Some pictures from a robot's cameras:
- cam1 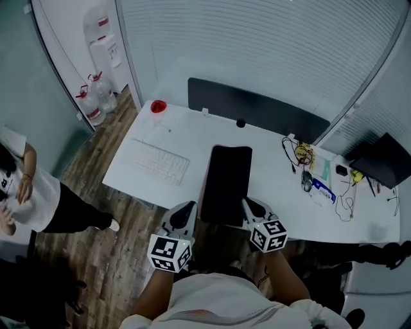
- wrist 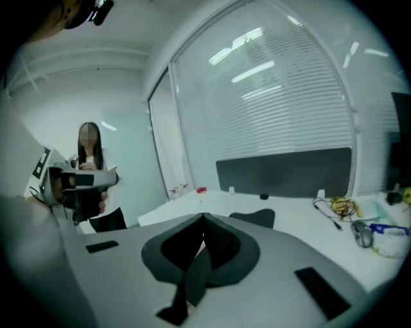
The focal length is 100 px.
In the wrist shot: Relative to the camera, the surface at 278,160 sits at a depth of 42.1 cm.
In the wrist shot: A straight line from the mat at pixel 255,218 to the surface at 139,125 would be 189.5 cm long.
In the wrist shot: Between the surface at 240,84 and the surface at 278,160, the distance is 50.2 cm.
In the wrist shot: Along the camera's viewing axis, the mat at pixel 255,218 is 37.1 cm out.
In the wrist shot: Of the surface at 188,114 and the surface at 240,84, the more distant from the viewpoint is the surface at 188,114.
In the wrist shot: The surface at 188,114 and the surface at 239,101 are 49.7 cm apart.
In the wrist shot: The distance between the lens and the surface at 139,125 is 137.7 cm.
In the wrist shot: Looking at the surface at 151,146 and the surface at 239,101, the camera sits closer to the surface at 239,101.
